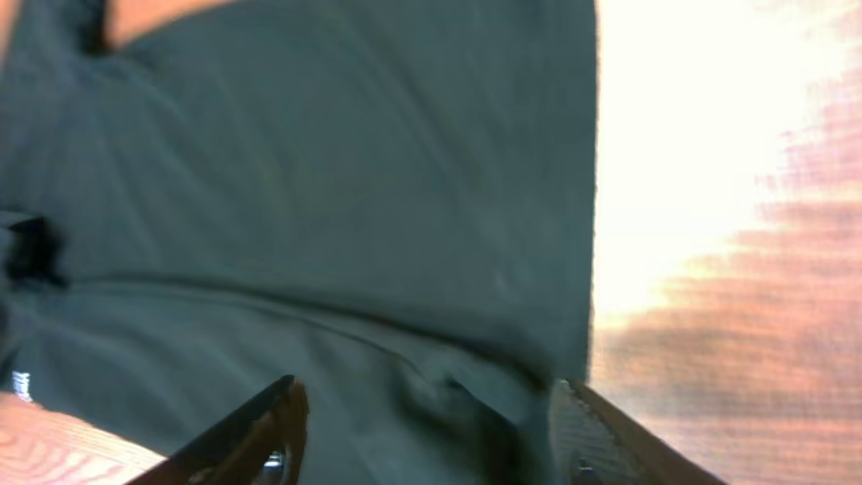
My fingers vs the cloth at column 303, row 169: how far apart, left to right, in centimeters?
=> 7.1 left
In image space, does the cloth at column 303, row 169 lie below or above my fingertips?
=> above
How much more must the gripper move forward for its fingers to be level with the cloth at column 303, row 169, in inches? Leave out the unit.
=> 6.7
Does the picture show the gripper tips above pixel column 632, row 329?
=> no
